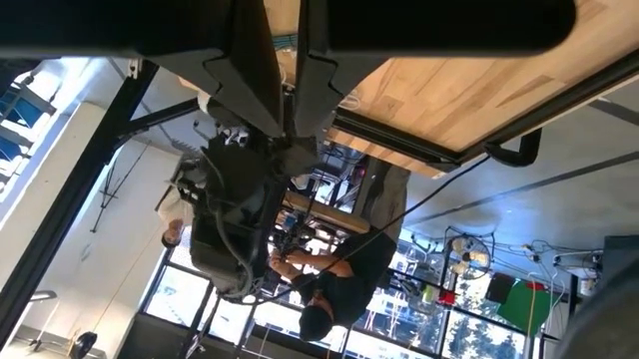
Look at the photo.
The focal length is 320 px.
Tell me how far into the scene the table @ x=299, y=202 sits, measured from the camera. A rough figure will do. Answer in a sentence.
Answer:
From the look of it, the table @ x=299, y=202 is 6 feet from the camera.
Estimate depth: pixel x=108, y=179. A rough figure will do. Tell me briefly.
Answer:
Pixel x=108, y=179 lies at roughly 15 feet from the camera.
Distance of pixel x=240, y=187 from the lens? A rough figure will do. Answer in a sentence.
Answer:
Relative to the camera, pixel x=240, y=187 sits at a depth of 1 foot.
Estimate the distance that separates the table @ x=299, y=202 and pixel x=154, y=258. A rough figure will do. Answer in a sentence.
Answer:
The distance of the table @ x=299, y=202 from pixel x=154, y=258 is about 11 feet.
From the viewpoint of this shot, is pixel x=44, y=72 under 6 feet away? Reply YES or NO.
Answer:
NO
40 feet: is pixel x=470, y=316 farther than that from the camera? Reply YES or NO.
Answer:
NO
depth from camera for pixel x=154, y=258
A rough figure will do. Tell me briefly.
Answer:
The distance from the camera to pixel x=154, y=258 is 14 feet.
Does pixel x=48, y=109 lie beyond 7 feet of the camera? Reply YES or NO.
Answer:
YES
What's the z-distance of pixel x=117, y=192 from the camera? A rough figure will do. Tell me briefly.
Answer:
The range from the camera to pixel x=117, y=192 is 15 feet.
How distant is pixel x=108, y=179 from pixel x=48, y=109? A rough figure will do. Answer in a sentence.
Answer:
The actual distance between pixel x=48, y=109 and pixel x=108, y=179 is close to 4 feet.
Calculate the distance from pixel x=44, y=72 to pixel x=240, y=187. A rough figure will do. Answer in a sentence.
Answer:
A string stretched from pixel x=44, y=72 to pixel x=240, y=187 would measure 15 feet.
